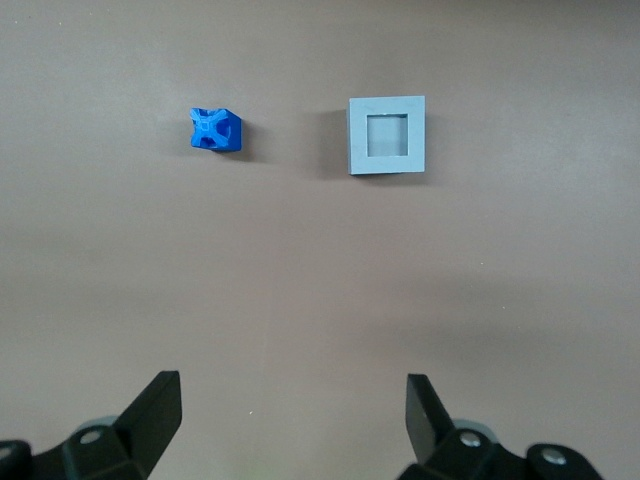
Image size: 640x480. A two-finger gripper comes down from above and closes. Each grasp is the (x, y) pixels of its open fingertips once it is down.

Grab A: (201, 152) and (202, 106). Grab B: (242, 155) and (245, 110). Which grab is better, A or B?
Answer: A

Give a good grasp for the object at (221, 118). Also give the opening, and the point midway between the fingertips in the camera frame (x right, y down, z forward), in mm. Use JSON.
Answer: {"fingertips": [[211, 161], [216, 99]], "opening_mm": 80, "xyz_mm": [-144, -143, 500]}

